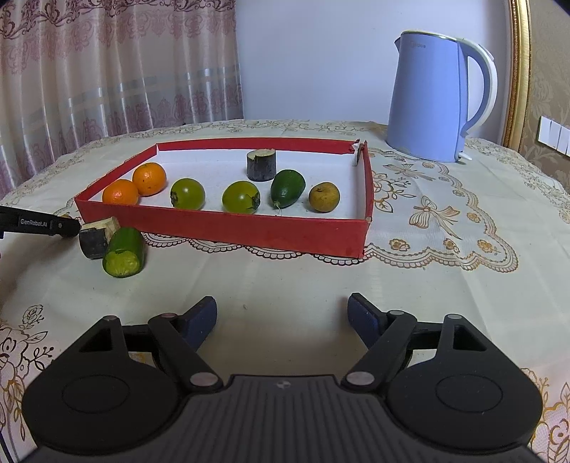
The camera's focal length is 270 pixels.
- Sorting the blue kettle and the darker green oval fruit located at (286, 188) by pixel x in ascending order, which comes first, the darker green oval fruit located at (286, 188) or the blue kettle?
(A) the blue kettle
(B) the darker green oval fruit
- (B) the darker green oval fruit
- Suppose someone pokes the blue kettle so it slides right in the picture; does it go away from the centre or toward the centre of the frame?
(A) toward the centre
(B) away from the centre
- (B) away from the centre
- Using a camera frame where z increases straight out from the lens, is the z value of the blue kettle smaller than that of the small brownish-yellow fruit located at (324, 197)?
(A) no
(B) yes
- (A) no
